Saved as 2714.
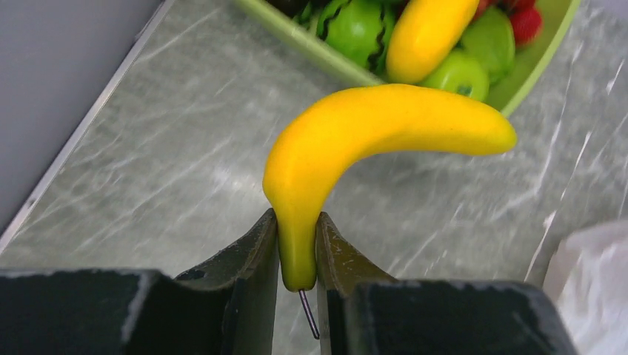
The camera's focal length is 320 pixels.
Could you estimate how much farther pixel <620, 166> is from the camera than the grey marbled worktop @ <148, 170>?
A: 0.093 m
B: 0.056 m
B
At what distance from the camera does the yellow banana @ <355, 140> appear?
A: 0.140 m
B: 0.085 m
A
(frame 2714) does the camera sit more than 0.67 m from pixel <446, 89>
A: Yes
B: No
B
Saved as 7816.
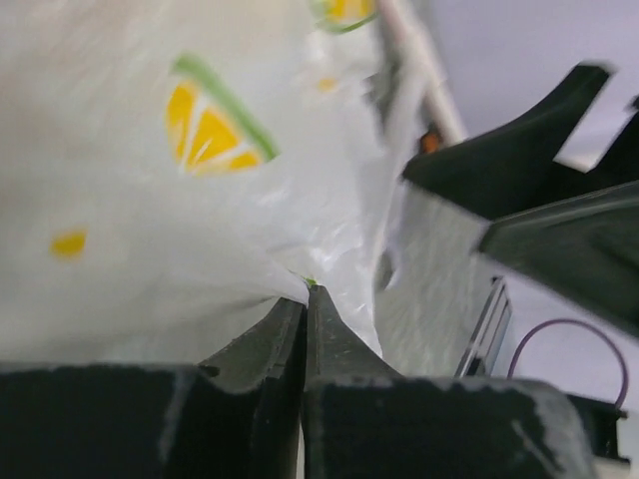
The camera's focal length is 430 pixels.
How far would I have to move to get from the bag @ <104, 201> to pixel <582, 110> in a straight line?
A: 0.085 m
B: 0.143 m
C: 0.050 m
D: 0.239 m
D
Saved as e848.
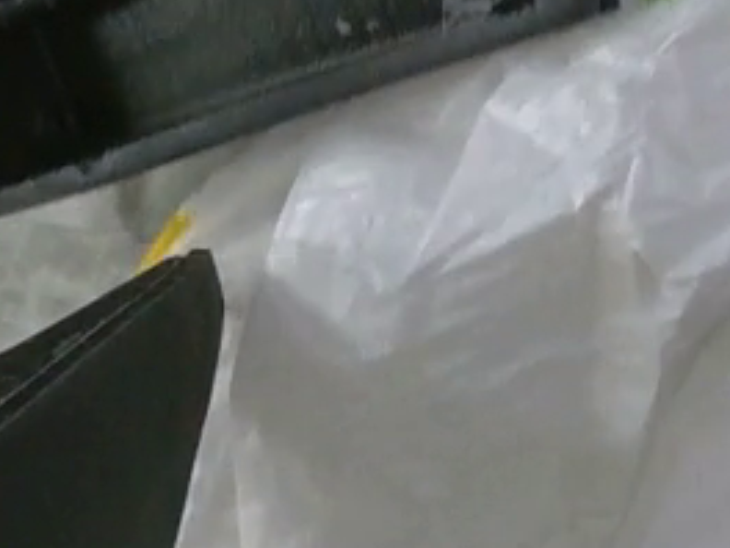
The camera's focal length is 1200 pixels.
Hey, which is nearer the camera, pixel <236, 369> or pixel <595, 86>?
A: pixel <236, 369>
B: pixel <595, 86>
B
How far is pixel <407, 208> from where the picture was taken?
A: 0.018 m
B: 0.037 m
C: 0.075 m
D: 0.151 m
D
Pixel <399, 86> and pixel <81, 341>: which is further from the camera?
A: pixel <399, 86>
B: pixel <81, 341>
A
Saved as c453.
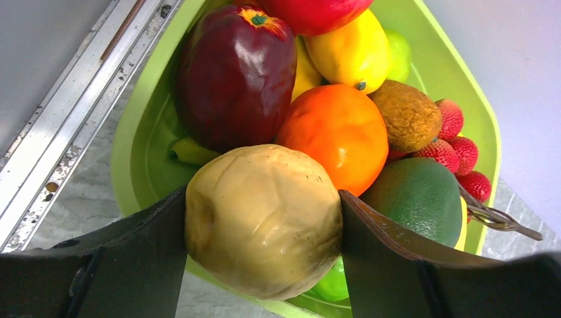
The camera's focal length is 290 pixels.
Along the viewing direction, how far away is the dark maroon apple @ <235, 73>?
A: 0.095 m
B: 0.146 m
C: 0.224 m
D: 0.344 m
B
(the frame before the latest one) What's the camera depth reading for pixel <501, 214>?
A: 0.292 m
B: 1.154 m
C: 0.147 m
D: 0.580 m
C
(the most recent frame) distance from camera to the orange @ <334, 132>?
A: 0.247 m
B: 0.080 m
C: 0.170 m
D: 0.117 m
C
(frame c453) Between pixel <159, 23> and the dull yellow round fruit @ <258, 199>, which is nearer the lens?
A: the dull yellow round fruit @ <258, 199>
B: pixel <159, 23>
A
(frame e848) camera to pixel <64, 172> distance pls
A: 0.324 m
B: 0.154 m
B
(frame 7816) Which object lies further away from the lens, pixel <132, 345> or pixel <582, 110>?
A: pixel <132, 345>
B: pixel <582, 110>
B
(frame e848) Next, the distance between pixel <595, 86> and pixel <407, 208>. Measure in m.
0.028 m
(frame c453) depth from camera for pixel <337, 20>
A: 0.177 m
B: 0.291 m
A
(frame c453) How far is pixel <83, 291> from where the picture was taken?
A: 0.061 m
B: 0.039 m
A
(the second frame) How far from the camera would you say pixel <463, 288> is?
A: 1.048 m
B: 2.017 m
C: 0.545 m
C
